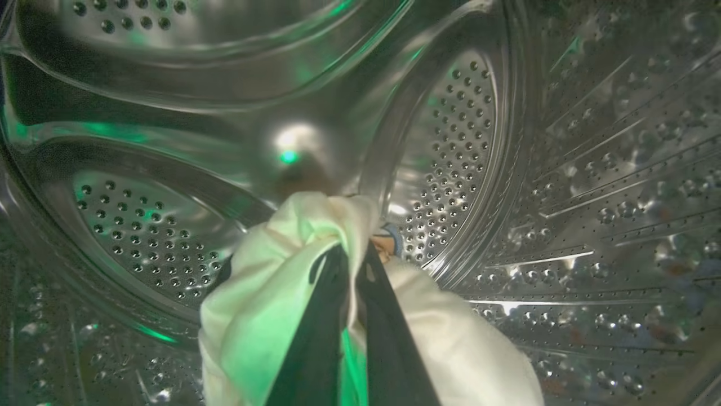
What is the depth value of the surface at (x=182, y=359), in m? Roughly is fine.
The surface at (x=182, y=359) is at a depth of 0.30m.

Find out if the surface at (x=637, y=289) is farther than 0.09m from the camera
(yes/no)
Yes.

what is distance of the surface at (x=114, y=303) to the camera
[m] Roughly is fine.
The surface at (x=114, y=303) is at a depth of 0.29m.

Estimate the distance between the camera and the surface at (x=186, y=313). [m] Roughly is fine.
The surface at (x=186, y=313) is at a depth of 0.32m.

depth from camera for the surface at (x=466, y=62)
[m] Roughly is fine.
The camera sees the surface at (x=466, y=62) at a depth of 0.28m.

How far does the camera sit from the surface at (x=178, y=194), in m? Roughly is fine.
In this image, the depth of the surface at (x=178, y=194) is roughly 0.27m.

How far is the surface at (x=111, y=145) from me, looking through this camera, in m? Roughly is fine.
Along the camera's viewing axis, the surface at (x=111, y=145) is 0.24m out.

